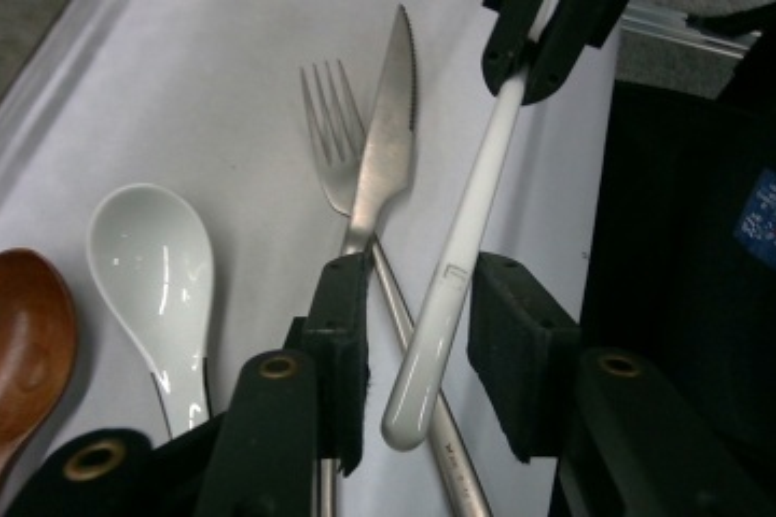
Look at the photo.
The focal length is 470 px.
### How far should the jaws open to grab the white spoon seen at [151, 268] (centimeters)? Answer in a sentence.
The real-world width of the white spoon seen at [151, 268] is close to 3.5 cm.

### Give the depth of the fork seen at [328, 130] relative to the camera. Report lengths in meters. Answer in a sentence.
Seen from the camera, the fork seen at [328, 130] lies at a depth of 0.208 m.

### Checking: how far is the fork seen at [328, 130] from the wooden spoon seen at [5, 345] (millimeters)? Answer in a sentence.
The actual distance between the fork seen at [328, 130] and the wooden spoon seen at [5, 345] is close to 144 mm.

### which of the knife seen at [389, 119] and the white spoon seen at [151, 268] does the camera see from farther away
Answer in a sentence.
Of the two, the knife seen at [389, 119] and the white spoon seen at [151, 268], the farther is the knife.

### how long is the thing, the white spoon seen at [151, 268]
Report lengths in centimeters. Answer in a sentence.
The length of the white spoon seen at [151, 268] is about 7.1 cm.

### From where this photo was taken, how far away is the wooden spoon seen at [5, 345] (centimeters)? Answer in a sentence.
The wooden spoon seen at [5, 345] has a depth from the camera of 15.5 cm.

